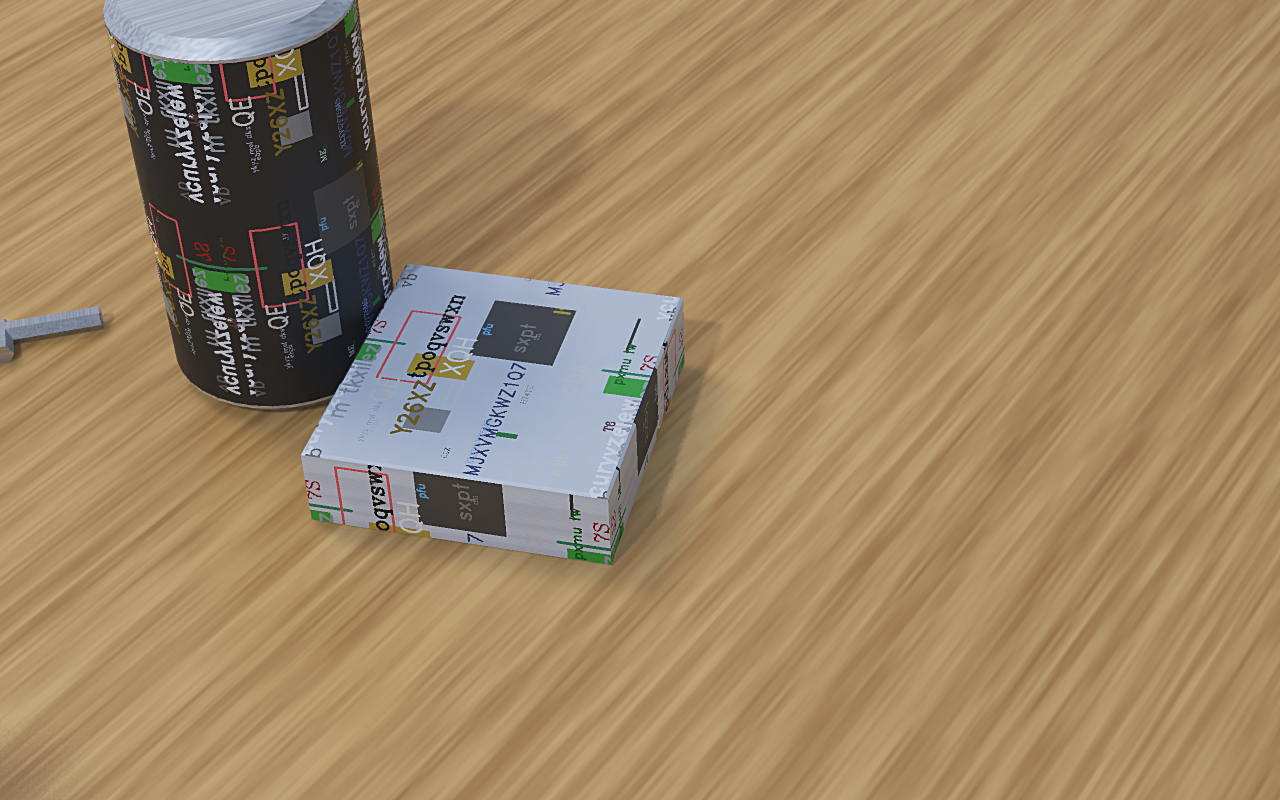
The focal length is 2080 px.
The can @ (x=256, y=188) is at a depth of 0.548 m.
The depth at the surface at (x=279, y=245) is 0.561 m.
Measured from the camera, the hex key @ (x=46, y=328) is 0.627 m away.
From the viewpoint of this photo, the box @ (x=499, y=413) is 0.559 m away.
